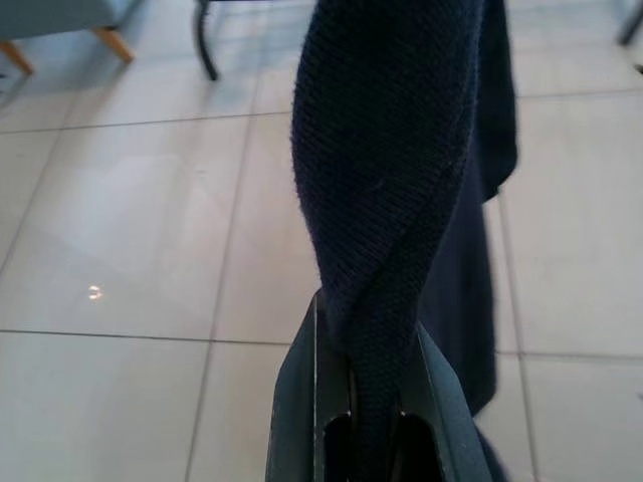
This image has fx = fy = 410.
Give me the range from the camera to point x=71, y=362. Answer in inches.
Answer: 34.0 in
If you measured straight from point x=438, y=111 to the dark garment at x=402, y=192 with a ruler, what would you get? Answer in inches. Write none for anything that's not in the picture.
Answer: 0.5 in
